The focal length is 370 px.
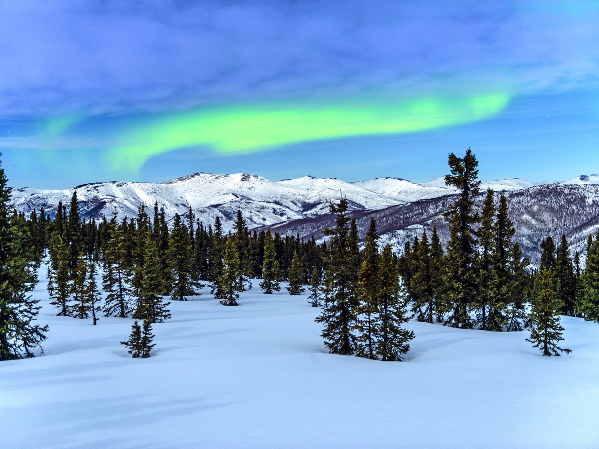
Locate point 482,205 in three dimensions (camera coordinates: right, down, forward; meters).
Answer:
(16.18, -1.68, 33.49)

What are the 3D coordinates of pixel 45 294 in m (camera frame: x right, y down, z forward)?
(-35.91, 9.87, 51.68)

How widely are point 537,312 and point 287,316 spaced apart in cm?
2320

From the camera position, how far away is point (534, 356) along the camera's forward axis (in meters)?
22.7

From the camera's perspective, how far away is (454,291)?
31.3 meters

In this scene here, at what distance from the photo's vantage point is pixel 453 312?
36165 millimetres

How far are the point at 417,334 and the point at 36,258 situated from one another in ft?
187

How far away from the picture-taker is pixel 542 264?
5031cm

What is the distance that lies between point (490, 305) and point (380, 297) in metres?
13.7

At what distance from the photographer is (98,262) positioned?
78395 millimetres

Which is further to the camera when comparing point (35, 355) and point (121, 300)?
point (121, 300)

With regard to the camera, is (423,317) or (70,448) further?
(423,317)

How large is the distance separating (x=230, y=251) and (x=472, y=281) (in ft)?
101

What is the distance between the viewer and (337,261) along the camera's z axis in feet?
75.6

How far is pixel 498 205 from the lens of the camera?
33.2 meters

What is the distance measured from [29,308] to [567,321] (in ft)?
148

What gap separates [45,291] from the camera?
178 ft

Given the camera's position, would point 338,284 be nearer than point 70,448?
No

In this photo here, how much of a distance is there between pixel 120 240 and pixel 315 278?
29.3m

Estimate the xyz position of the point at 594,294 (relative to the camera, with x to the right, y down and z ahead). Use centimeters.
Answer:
(3251, 770, 4210)

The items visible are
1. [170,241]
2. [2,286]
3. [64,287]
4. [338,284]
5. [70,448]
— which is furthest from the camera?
[170,241]

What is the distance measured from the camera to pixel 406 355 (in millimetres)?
23454

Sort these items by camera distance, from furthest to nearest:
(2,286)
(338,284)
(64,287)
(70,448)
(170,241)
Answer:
(170,241) > (64,287) > (338,284) > (2,286) > (70,448)
